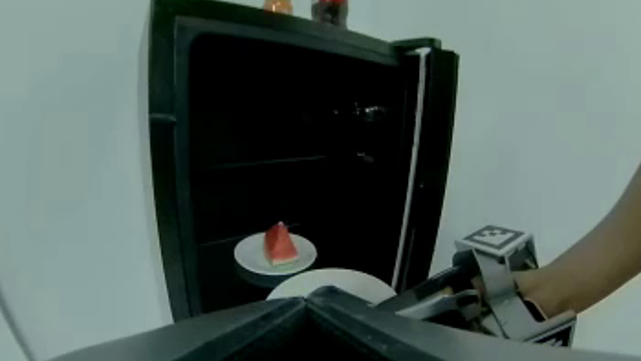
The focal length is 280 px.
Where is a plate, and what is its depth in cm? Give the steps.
Location: (363, 286)
Endpoints: (283, 282), (391, 288)
Size in pixels = sqrt((391 - 283)^2 + (288 - 282)^2) = 108 px
Real size: about 12.8 cm
Depth = focal length * real size / size in pixels = 280 * 12.8 / 108 = 33.2 cm
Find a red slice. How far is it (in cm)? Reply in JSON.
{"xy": [279, 246], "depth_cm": 45.5}
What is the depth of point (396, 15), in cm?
73.7
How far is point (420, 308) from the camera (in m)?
0.232
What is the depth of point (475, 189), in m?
0.679
